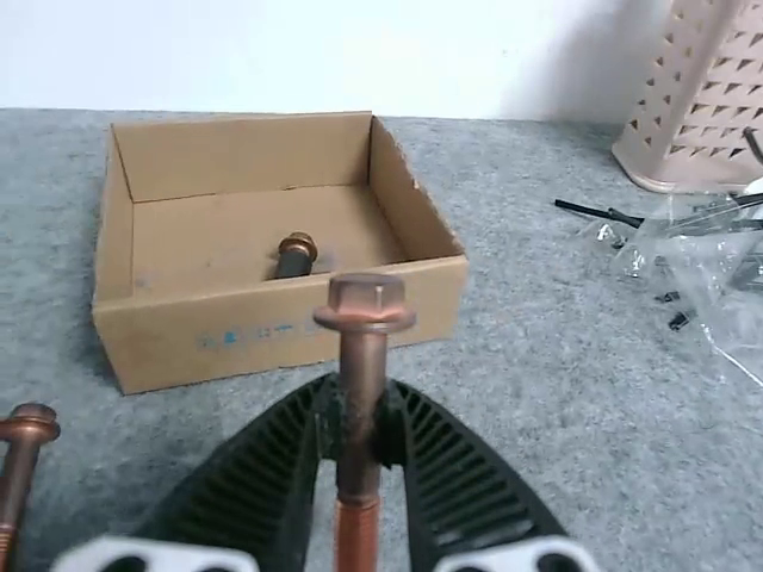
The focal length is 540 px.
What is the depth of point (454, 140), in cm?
43.1
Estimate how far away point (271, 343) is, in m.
0.231
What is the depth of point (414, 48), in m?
0.422
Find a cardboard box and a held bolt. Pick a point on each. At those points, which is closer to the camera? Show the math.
Cardboard box: pixel (275, 328), depth ≈ 22.5 cm
Held bolt: pixel (364, 308), depth ≈ 11.1 cm
Depths: 11.1 < 22.5
Closer: held bolt
